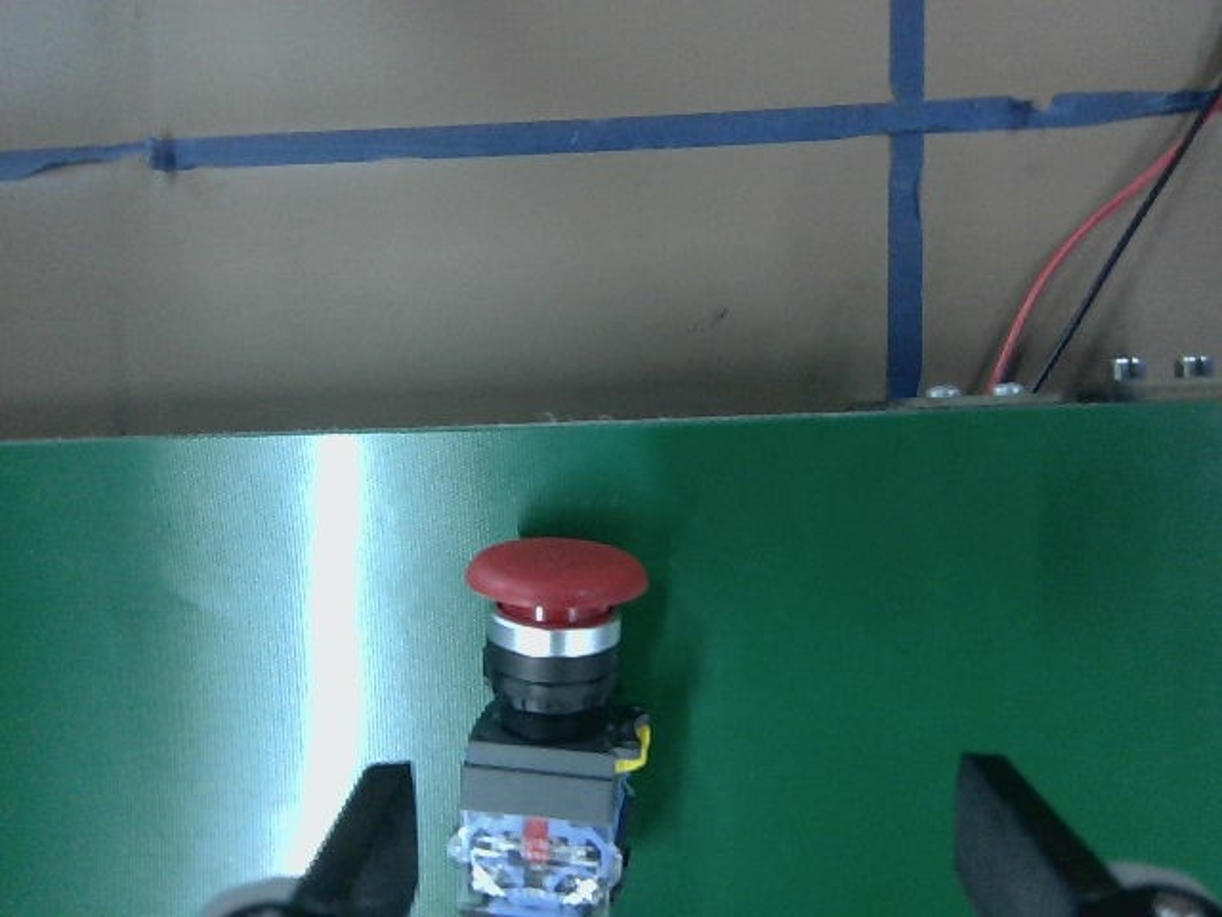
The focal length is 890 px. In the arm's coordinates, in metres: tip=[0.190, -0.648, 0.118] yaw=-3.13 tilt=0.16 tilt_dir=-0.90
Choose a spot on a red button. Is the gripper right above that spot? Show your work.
Red button: at (545, 581)
Spot straight below the gripper: (688, 709)
Offset right in the picture ≈ -0.030 m
Offset up in the picture ≈ 0.033 m
Picture right, in the arm's axes = (cos(yaw), sin(yaw)) = (cos(-3.13), sin(-3.13)) = (-1.000, -0.012)
Picture up, in the arm's axes = (-sin(yaw), cos(yaw)) = (0.012, -1.000)
Move = offset right × picture right + offset up × picture up = -0.030 × (-1.000, -0.012) + 0.033 × (0.012, -1.000) = (0.030, -0.033) m
Target = tip + move = (0.190, -0.648) + (0.030, -0.033) = (0.220, -0.681) m
Distance to move = √(0.030² + (-0.033)²) = 0.045 m
Lined up (within 0.02 m)? 0.045 ≥ 0.02, so no
